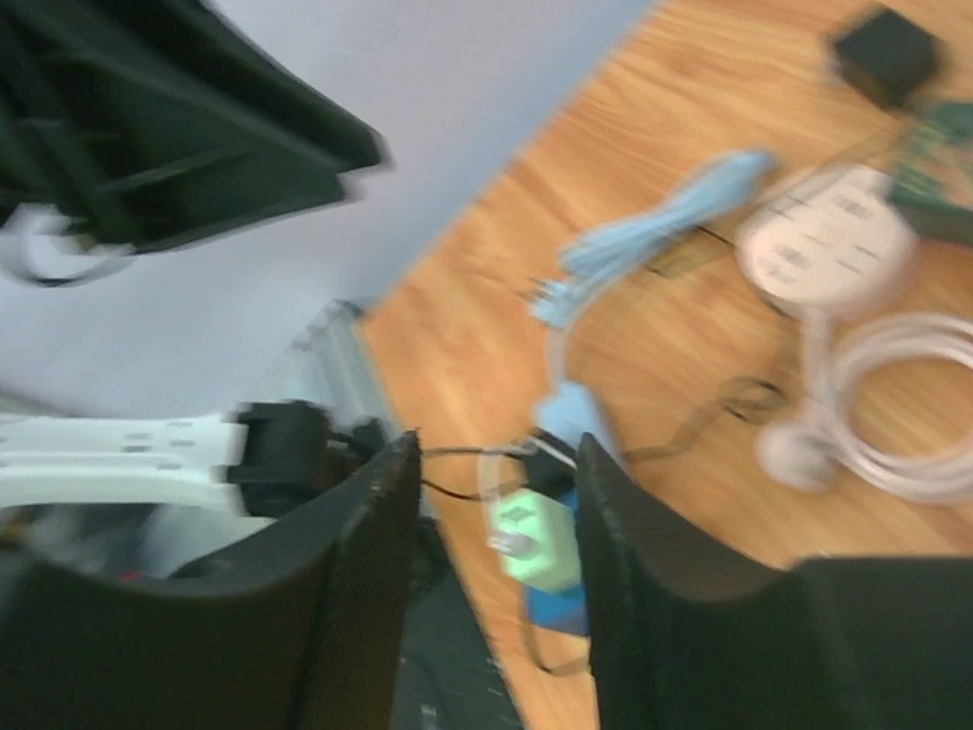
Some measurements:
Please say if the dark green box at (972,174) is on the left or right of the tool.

right

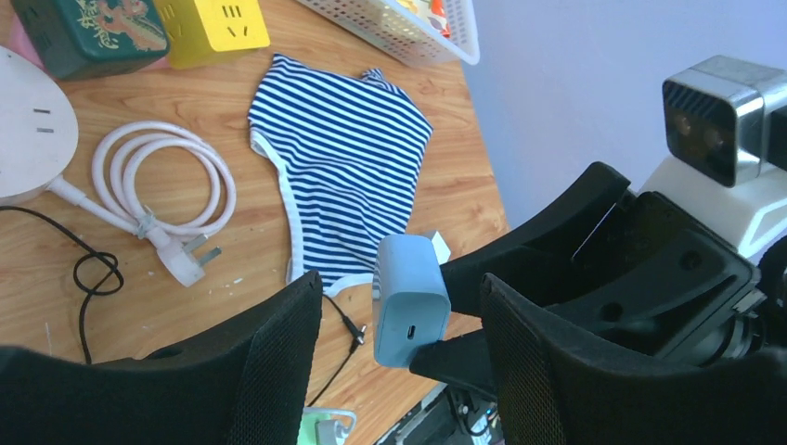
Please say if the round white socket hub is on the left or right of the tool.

left

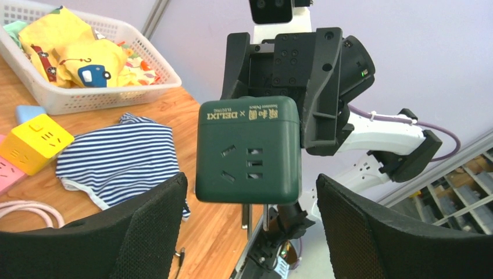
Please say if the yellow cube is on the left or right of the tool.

left

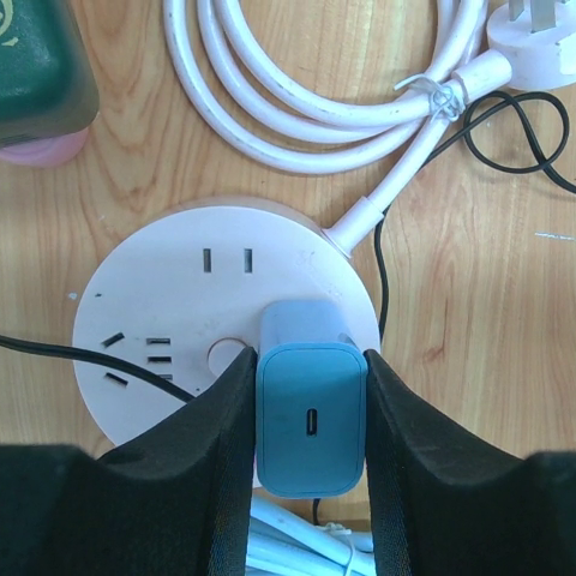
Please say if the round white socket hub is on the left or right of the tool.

left

